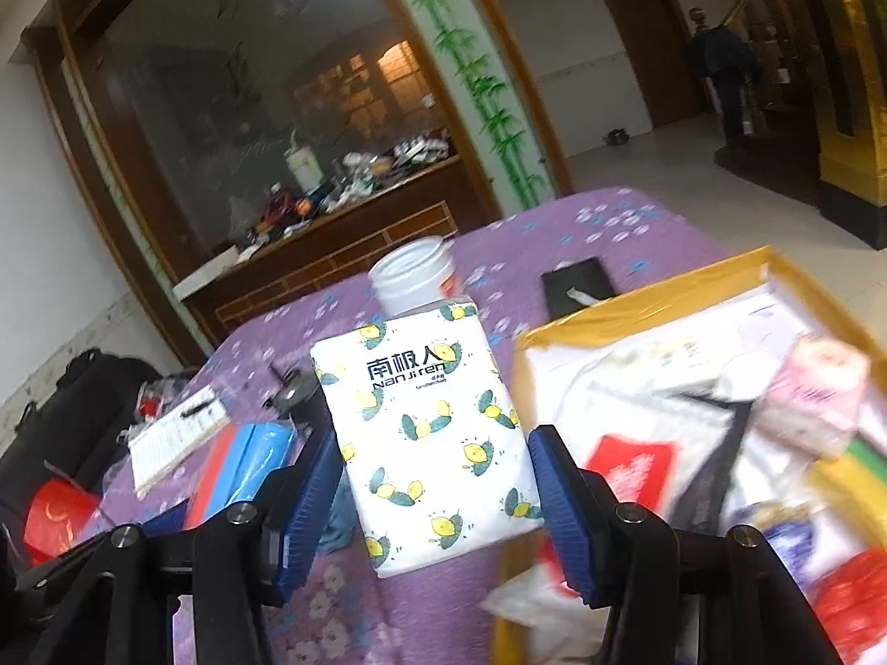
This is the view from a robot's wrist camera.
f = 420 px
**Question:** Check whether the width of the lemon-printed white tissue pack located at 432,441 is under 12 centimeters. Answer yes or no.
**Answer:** Yes

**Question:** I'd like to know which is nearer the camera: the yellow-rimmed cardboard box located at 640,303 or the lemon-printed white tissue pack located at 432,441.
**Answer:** The lemon-printed white tissue pack

